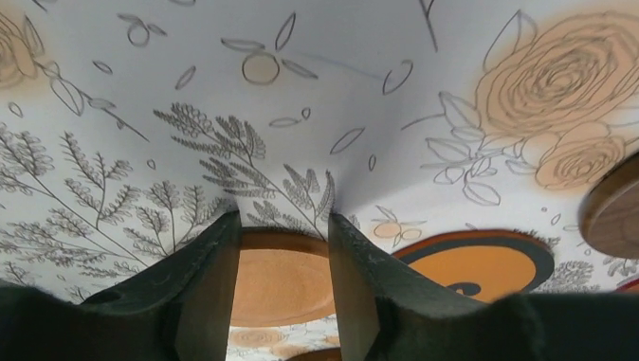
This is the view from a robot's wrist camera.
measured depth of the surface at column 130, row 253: 0.161 meters
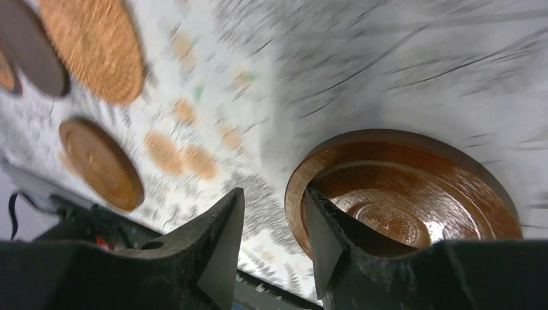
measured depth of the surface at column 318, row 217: 0.103 meters
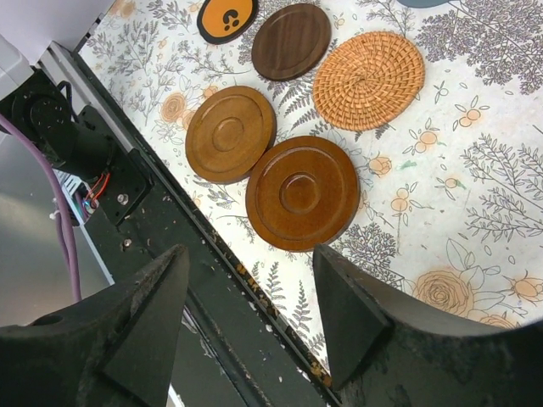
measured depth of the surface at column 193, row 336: 0.360 meters
